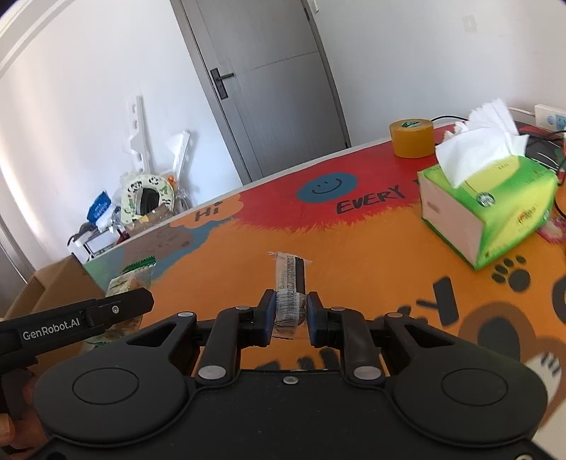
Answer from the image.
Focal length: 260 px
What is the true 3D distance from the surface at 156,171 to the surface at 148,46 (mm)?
Approximately 918 millimeters
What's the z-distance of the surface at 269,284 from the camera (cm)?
Approximately 25.8 centimeters
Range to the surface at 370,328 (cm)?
Approximately 8.8 centimeters
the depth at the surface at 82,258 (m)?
Approximately 1.776 meters
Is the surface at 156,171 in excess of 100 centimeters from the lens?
Yes
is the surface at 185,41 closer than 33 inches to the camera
No
